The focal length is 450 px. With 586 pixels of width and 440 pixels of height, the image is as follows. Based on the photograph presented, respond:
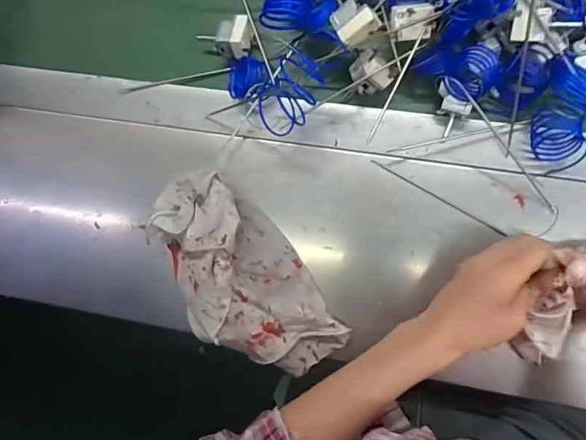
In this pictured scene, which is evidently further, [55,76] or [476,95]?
[55,76]

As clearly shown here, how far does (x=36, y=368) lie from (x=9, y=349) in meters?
0.272

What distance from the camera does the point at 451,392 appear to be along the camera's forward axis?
0.504 meters

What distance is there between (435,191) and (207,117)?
0.839 feet

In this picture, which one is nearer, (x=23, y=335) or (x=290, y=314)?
(x=290, y=314)

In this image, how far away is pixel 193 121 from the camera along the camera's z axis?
1.613 ft

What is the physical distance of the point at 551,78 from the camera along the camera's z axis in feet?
1.369

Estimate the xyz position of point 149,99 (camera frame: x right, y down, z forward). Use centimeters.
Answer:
(-15.7, -13.1, 48.7)

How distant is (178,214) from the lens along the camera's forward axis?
45.4 cm

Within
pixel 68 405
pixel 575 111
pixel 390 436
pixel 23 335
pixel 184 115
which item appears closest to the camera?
pixel 390 436

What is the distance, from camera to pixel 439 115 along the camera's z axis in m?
0.458

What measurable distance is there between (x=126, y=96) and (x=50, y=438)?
1706 mm

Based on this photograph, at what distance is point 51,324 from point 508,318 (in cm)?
151.2

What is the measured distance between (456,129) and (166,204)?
31.2cm

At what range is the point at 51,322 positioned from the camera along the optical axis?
148.3cm

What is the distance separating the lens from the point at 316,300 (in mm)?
454

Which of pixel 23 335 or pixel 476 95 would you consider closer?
pixel 476 95

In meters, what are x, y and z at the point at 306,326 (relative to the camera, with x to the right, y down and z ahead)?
(0.014, 0.108, 0.452)

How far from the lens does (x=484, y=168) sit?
45.3cm

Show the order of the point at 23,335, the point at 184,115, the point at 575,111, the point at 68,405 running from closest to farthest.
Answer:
the point at 575,111 → the point at 184,115 → the point at 23,335 → the point at 68,405

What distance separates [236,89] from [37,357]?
145.0 cm

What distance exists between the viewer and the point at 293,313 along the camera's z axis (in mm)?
447

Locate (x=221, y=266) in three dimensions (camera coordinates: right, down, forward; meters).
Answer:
(-0.071, 0.046, 0.443)
